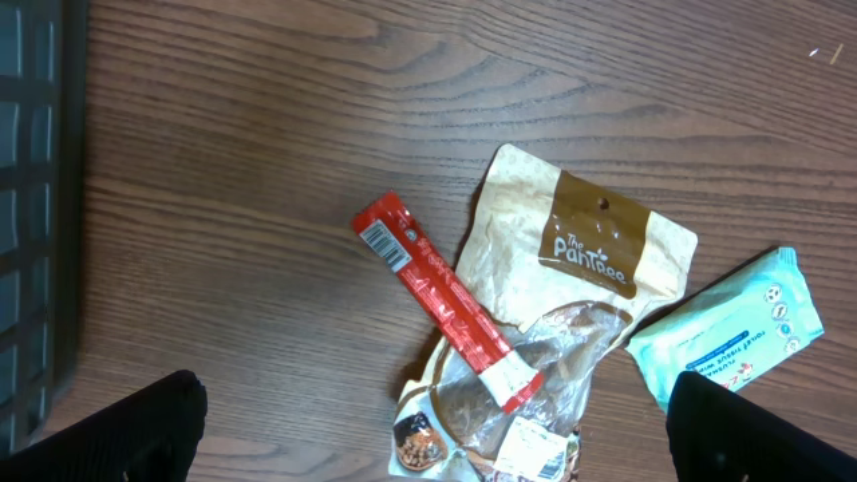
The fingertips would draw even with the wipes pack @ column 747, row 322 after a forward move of 17.0 centimeters.
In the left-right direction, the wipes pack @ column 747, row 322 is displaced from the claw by 21.7 centimeters right.
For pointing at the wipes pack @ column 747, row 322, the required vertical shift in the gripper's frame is down.
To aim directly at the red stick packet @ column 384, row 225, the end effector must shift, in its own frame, down.
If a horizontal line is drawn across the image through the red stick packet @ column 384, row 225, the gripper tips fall below it.
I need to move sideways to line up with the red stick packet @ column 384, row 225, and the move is 2.7 centimeters left.
